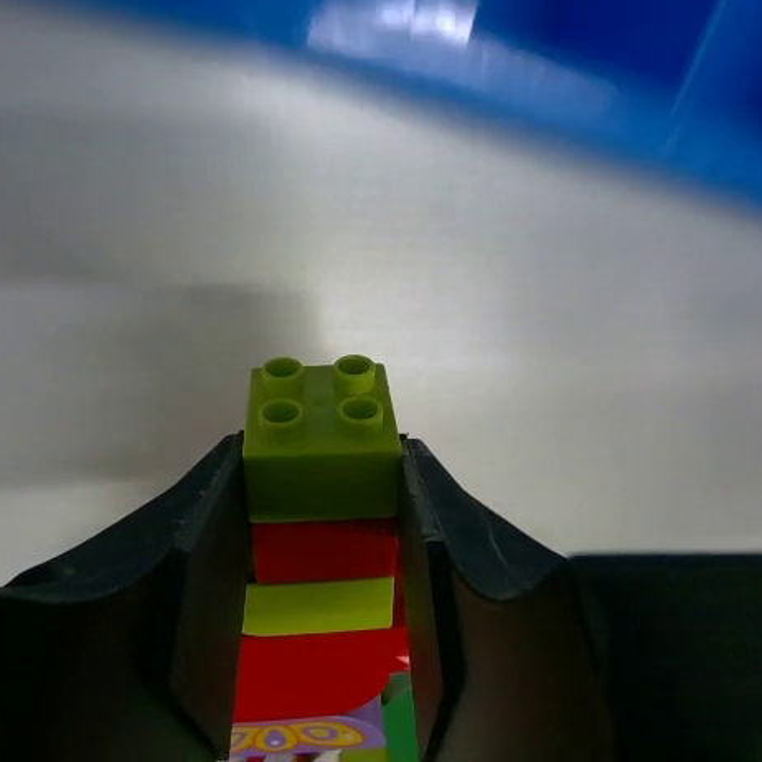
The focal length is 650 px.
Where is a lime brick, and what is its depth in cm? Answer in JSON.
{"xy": [337, 606], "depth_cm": 14.2}
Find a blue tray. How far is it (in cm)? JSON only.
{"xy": [724, 78], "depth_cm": 18.8}
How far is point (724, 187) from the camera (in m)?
0.210
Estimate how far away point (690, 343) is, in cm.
23.9
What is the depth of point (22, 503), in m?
0.205
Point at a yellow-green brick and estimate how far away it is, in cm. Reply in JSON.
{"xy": [322, 444], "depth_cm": 12.4}
